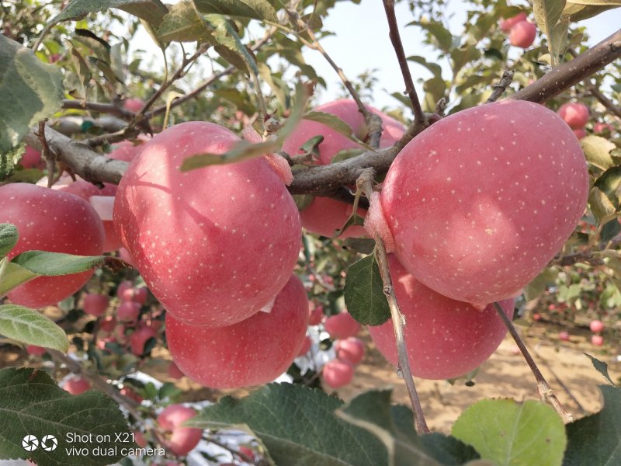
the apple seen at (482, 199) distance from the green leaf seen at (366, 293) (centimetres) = 7
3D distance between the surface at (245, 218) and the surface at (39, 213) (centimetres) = 11
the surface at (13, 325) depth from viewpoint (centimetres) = 21
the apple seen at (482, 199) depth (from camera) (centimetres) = 23
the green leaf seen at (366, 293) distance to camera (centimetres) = 27
